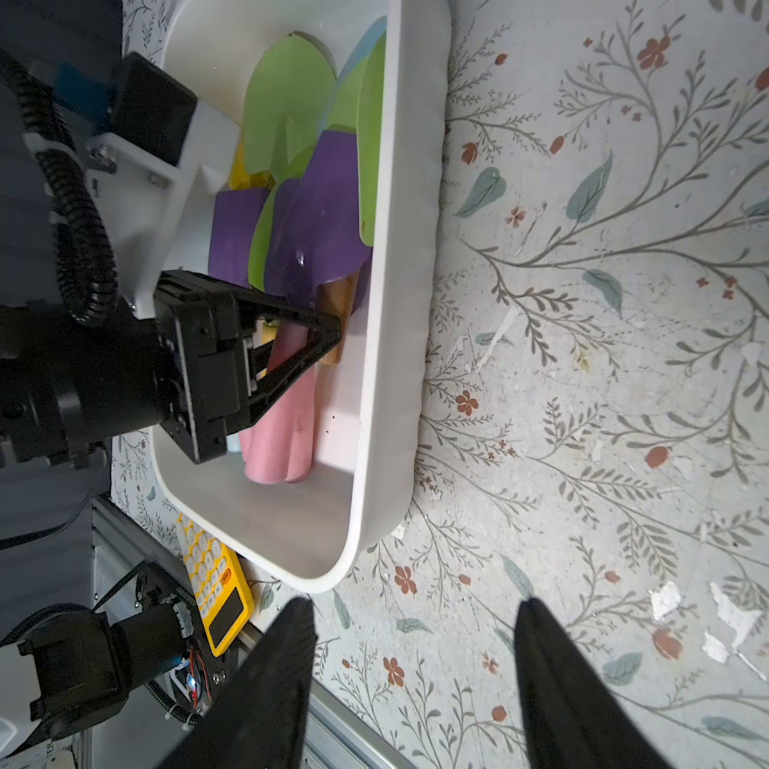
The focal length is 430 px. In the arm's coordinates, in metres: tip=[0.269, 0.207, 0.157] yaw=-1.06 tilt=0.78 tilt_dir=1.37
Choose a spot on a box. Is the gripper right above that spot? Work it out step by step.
Box: pixel (407, 267)
Going straight down, the gripper lands at: (600, 493)
Offset right in the image ≈ -0.083 m
Offset up in the image ≈ 0.106 m
Image right, in the arm's axes = (cos(yaw), sin(yaw)) = (cos(-1.06), sin(-1.06)) = (0.489, -0.872)
Image up, in the arm's axes = (-sin(yaw), cos(yaw)) = (0.872, 0.489)
Move = offset right × image right + offset up × image up = -0.083 × (0.489, -0.872) + 0.106 × (0.872, 0.489) = (0.052, 0.124) m
Target = tip + move = (0.269, 0.207) + (0.052, 0.124) = (0.321, 0.331) m
Distance to move = √(0.052² + 0.124²) = 0.134 m
Lined up (within 0.02 m)? 0.134 ≥ 0.02, so no
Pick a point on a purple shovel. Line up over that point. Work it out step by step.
Purple shovel: pixel (317, 225)
Going straight down, the gripper lands at: (600, 493)
Offset right in the image ≈ -0.153 m
Offset up in the image ≈ 0.141 m
Image right, in the arm's axes = (cos(yaw), sin(yaw)) = (cos(-1.06), sin(-1.06)) = (0.489, -0.872)
Image up, in the arm's axes = (-sin(yaw), cos(yaw)) = (0.872, 0.489)
Move = offset right × image right + offset up × image up = -0.153 × (0.489, -0.872) + 0.141 × (0.872, 0.489) = (0.048, 0.202) m
Target = tip + move = (0.269, 0.207) + (0.048, 0.202) = (0.317, 0.409) m
Distance to move = √(0.048² + 0.202²) = 0.208 m
Lined up to begin with (within 0.02 m)? 0.208 ≥ 0.02, so no
